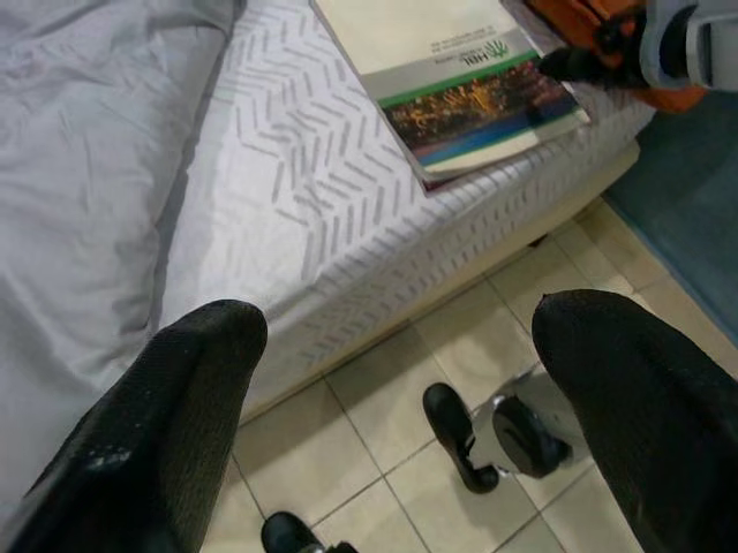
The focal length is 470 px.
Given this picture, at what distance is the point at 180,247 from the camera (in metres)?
0.37

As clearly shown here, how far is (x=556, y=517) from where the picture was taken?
29.78 inches

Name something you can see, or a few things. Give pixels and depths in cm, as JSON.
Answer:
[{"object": "blue rug", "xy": [692, 207], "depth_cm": 82.0}]

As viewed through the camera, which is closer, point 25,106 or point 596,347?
point 596,347

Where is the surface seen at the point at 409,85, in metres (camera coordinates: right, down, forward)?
(0.037, -0.194, 0.469)

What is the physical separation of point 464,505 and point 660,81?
653 millimetres

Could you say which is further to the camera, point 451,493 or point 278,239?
point 451,493

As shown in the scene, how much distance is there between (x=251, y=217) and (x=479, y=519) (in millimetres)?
618

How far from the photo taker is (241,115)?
0.43m

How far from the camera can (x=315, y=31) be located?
484mm

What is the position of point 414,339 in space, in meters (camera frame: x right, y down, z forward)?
(0.074, 0.110, 0.833)

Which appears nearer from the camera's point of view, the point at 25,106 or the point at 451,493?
the point at 25,106

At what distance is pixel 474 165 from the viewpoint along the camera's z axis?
17.77 inches

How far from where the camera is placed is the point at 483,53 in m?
0.50

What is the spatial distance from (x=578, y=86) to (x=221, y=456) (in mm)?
551

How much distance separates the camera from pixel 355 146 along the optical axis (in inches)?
17.26

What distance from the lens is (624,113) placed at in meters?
0.53

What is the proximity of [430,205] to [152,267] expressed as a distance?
24.8 centimetres
